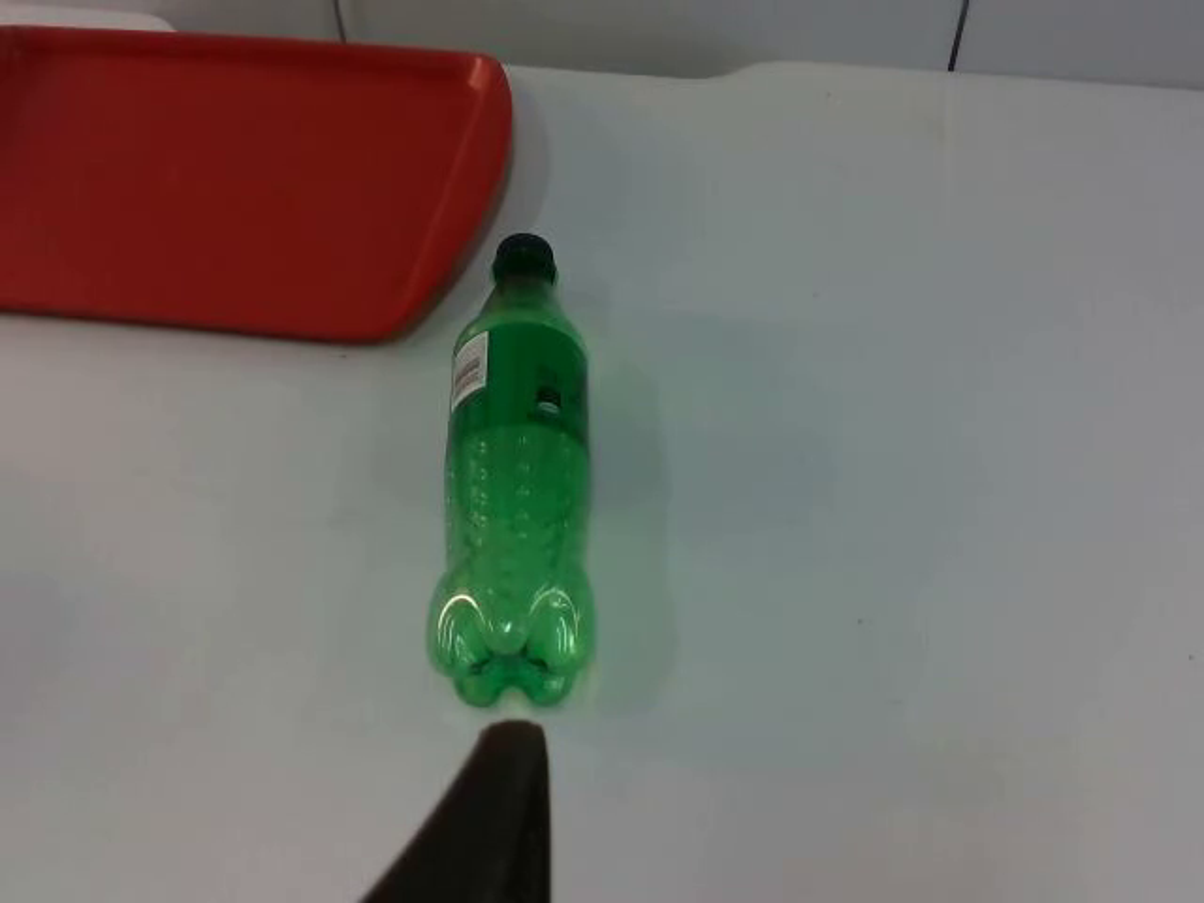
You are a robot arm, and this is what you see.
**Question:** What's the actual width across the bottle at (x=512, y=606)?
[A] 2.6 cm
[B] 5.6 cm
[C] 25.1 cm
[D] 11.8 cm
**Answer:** [B]

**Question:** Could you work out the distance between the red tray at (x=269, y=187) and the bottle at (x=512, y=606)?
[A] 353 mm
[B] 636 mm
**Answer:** [A]

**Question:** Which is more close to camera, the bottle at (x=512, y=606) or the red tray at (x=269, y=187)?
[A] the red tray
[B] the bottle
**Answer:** [B]

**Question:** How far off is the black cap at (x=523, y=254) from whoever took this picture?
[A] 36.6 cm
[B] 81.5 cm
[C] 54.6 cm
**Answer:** [C]

